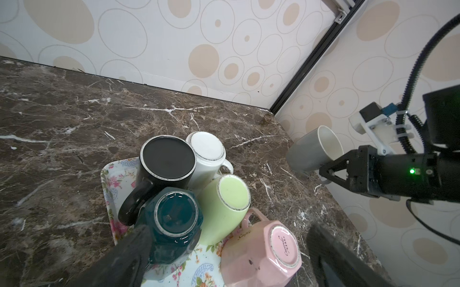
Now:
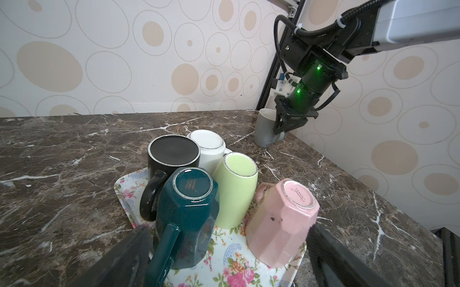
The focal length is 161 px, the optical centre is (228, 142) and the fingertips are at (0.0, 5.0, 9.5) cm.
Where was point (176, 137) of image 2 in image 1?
[175, 140]
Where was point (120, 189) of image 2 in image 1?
[107, 175]
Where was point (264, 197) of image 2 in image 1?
[249, 231]
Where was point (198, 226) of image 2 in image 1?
[171, 259]
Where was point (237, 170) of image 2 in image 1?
[228, 199]
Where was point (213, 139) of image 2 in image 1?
[214, 146]
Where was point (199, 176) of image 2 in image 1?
[185, 204]
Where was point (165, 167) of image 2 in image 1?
[153, 177]
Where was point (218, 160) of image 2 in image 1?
[214, 173]
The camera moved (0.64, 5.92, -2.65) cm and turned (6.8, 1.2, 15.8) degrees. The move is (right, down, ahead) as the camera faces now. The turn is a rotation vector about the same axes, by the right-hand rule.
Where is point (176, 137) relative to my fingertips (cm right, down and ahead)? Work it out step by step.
Same point in image 1: (175, 140)
Lens distortion: small
Without the rotation = (175, 140) rotated by (-6.8, -1.2, -15.8) degrees = (175, 174)
Disparity in y = 174 - 137 = 37 px
Pixels from centre = 174 - 142 = 32 px
Depth = (focal length * move down - pixels from centre * move ahead) / disparity = (161 * 5.92 - 32 * (-2.65)) / 37 = (953.12 - (-84.8)) / 37 = 1037.92 / 37 = 28.1 cm
Right of the camera ~ -8.9 cm
Down from the camera ~ -0.9 cm
Offset = (right, down, depth) - fingertips = (-8.9, -0.9, 28.1) - (0.0, 5.0, 9.5) = (-8.9, -5.9, 18.6) cm
Is that point where the fingertips would close? no
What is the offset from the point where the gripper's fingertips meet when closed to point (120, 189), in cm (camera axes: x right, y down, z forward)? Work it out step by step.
Same point in image 1: (107, 175)
Lens distortion: small
Without the rotation = (107, 175) rotated by (-6.8, -1.2, -15.8) degrees = (113, 231)
Disparity in y = 231 - 189 = 42 px
Pixels from centre = 231 - 142 = 89 px
Depth = (focal length * move down - pixels from centre * move ahead) / disparity = (161 * 5.92 - 89 * (-2.65)) / 42 = (953.12 - (-235.85)) / 42 = 1188.97 / 42 = 28.3 cm
Right of the camera ~ -18.9 cm
Down from the camera ~ 7.6 cm
Offset = (right, down, depth) - fingertips = (-18.9, 7.6, 28.3) - (0.0, 5.0, 9.5) = (-18.9, 2.6, 18.8) cm
Is that point where the fingertips would close? no
